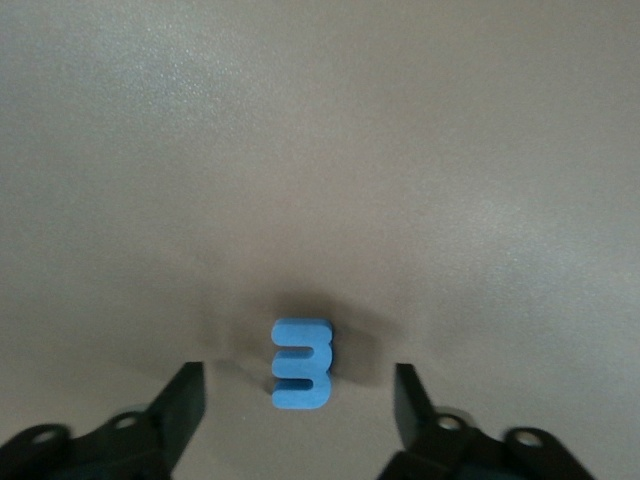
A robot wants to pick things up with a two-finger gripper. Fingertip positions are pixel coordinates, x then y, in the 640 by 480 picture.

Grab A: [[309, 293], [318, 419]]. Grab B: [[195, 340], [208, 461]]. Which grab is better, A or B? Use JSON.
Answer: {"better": "A", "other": "misses"}

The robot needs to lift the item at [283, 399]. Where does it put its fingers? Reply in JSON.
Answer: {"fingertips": [[246, 359], [357, 359]]}

